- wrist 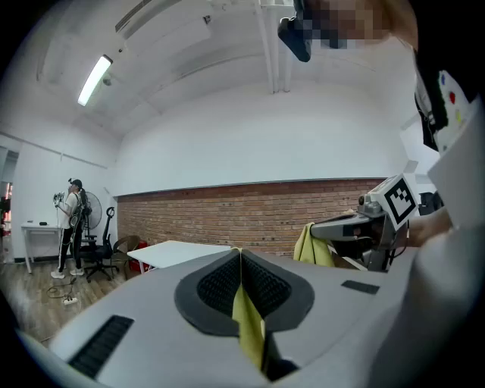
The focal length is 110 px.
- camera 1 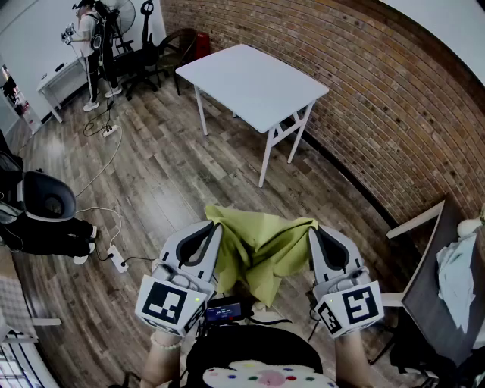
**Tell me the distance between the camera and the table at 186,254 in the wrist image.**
about 0.9 metres

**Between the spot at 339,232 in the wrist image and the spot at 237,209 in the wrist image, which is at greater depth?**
the spot at 237,209 in the wrist image

